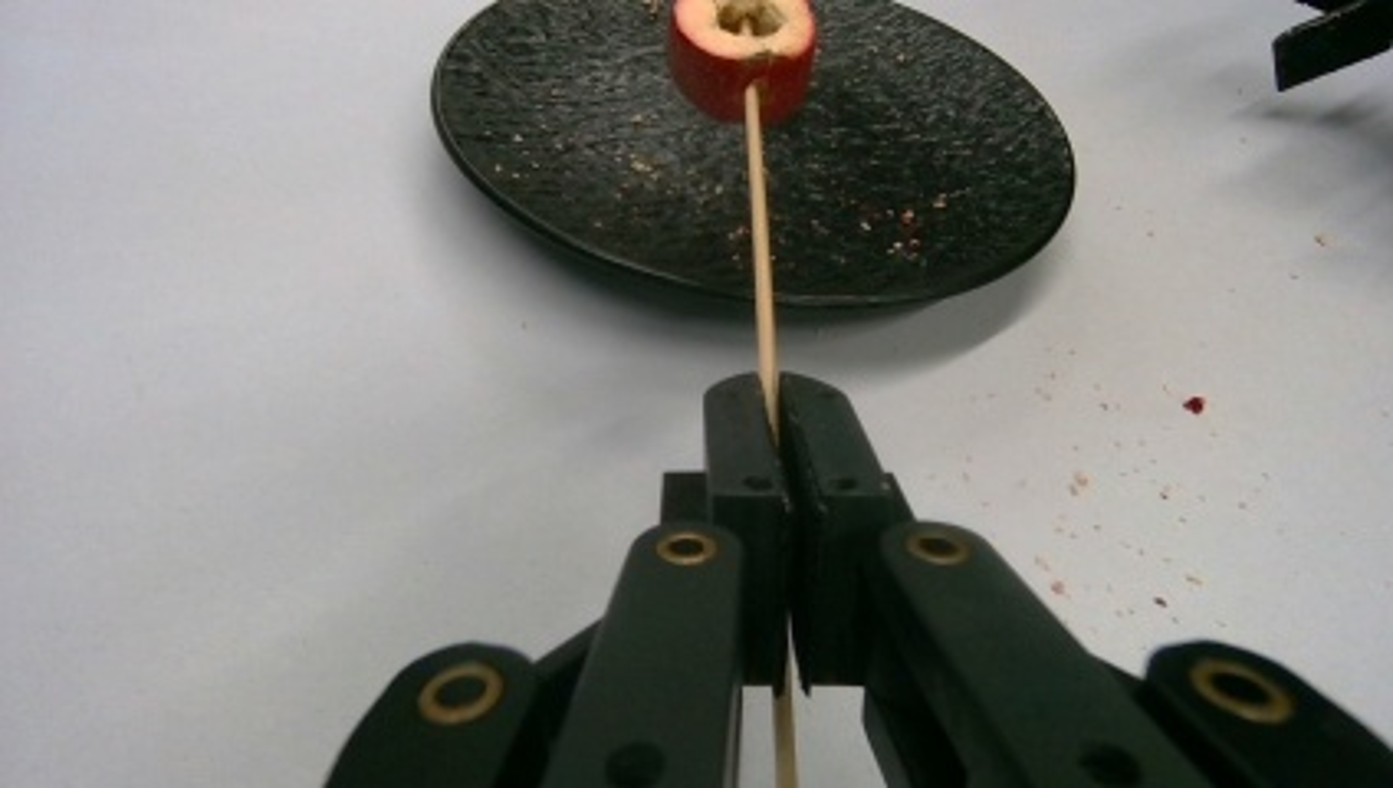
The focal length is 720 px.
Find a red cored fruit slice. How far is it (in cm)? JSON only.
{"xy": [740, 41], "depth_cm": 14.9}
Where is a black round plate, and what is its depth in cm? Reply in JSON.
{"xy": [921, 155], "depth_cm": 24.1}
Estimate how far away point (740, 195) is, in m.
0.219
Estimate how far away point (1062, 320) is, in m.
0.212
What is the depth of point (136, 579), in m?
0.135
